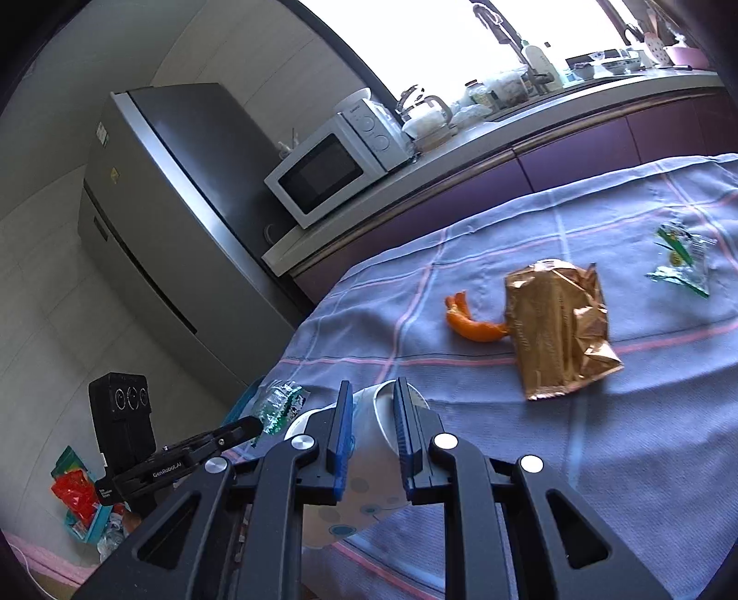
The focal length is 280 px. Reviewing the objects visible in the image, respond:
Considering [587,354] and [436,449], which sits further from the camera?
[587,354]

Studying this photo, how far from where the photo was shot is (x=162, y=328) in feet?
3.545

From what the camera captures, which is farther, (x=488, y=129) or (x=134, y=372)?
(x=134, y=372)

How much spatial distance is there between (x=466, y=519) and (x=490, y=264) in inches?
10.78

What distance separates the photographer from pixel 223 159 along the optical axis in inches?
31.60

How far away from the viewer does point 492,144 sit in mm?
479

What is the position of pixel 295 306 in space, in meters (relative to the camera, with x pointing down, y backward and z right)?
(-0.045, -0.891, -0.243)

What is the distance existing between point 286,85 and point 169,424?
5.568ft

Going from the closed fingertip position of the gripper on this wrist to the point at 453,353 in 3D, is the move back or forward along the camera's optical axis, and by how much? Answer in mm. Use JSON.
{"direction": "forward", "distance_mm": 90}

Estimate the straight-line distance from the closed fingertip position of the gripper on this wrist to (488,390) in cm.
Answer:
9.0

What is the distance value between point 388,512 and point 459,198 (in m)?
0.627

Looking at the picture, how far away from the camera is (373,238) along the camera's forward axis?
700 mm

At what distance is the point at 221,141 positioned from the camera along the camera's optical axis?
0.810 m

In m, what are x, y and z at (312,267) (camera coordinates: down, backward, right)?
(-0.152, -0.805, -0.170)

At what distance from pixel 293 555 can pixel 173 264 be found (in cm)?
104.6

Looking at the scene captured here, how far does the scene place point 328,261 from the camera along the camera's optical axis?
779 mm

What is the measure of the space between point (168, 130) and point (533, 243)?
1.075m

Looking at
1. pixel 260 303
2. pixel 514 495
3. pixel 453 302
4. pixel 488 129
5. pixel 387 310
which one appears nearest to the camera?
pixel 514 495

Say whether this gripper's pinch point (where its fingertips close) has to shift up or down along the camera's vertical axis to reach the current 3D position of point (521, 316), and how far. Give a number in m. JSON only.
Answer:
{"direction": "up", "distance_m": 0.039}

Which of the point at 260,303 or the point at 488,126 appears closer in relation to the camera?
the point at 488,126

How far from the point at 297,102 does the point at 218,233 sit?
736 millimetres

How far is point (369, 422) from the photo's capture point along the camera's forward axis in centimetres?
10.3

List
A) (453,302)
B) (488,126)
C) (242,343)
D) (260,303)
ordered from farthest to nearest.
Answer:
1. (242,343)
2. (260,303)
3. (488,126)
4. (453,302)

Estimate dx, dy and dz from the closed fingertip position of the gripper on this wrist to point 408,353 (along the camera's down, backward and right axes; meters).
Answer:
(-0.007, -0.125, 0.033)

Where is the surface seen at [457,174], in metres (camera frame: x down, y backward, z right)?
(-0.322, -0.549, 0.191)

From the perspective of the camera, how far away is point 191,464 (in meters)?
0.156

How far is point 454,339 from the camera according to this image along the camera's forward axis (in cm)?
23.1
